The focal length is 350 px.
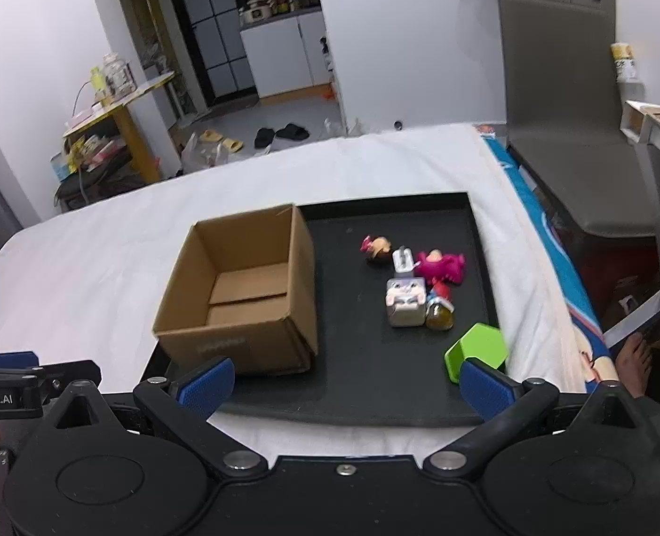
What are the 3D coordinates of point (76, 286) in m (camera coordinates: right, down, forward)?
(-0.563, 0.036, 0.631)

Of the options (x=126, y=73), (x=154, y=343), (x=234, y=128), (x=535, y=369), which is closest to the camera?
(x=535, y=369)

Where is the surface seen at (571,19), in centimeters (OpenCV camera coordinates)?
(60.8, -65.2, 57.0)

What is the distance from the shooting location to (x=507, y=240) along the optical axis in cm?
44.2

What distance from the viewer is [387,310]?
381 mm

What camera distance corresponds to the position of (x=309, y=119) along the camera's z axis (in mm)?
2199

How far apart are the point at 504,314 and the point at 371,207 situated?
27.0 cm

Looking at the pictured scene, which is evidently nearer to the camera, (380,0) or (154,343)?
(154,343)

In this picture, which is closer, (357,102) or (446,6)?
(446,6)

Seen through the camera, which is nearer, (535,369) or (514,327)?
(535,369)

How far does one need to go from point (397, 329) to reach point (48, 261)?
38.25 inches

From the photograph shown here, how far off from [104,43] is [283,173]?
63.19 inches

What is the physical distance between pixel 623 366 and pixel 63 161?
237.7 cm

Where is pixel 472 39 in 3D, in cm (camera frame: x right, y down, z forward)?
(65.0, -108.0, 129.5)

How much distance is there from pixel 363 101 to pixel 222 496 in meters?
1.77

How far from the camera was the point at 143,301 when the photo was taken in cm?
53.9

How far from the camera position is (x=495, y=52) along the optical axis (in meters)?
1.31

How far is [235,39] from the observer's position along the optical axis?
8.804 feet

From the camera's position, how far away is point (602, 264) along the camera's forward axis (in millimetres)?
529

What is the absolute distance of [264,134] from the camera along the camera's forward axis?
6.691 feet

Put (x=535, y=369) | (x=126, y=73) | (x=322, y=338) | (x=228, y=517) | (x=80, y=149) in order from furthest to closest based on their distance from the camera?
(x=80, y=149) → (x=126, y=73) → (x=322, y=338) → (x=535, y=369) → (x=228, y=517)

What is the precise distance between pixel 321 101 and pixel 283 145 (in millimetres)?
779

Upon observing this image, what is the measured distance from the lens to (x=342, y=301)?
44.4 cm
